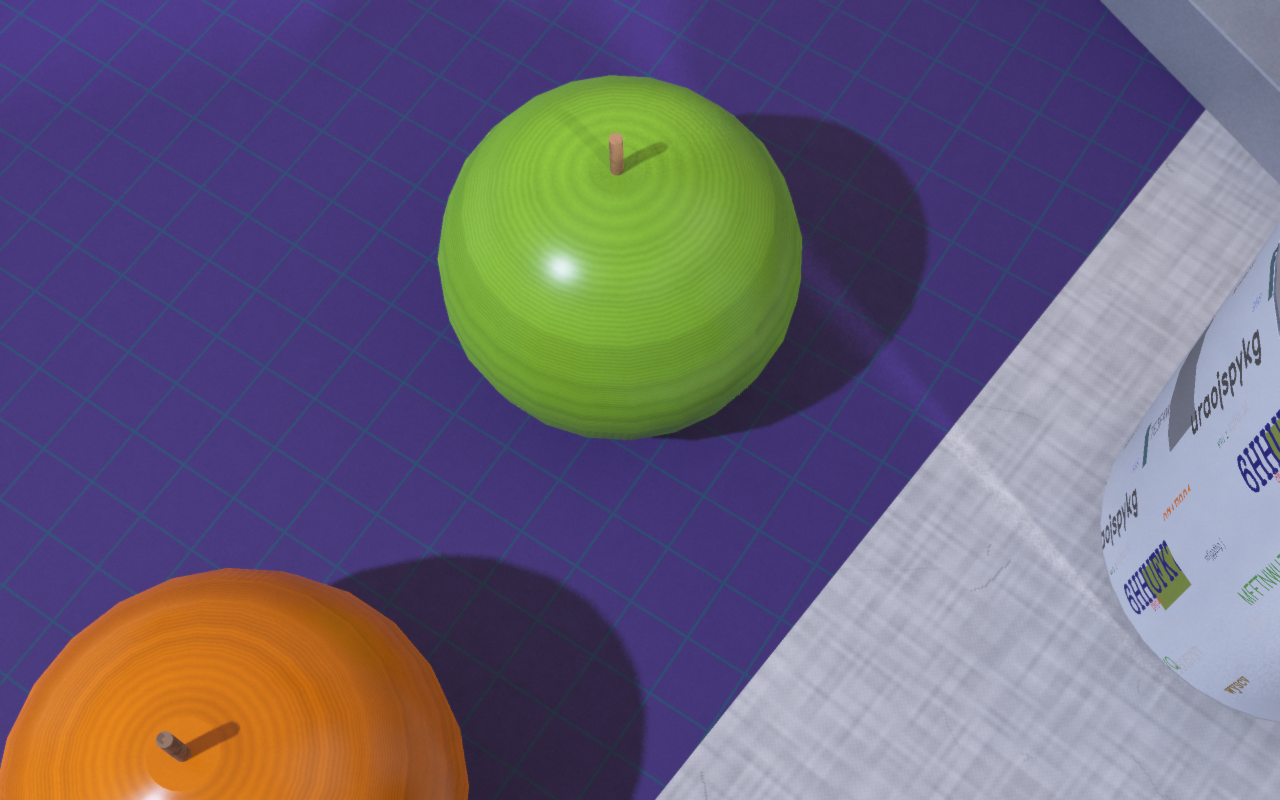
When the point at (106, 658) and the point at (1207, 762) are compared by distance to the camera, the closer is the point at (106, 658).
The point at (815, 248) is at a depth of 36.1 cm.
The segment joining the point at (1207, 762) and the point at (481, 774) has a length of 14.2 cm.
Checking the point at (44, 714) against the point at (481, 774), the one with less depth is the point at (44, 714).
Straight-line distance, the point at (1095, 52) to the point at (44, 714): 27.4 cm.
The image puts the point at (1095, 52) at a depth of 38.2 cm.
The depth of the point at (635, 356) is 29.3 cm.
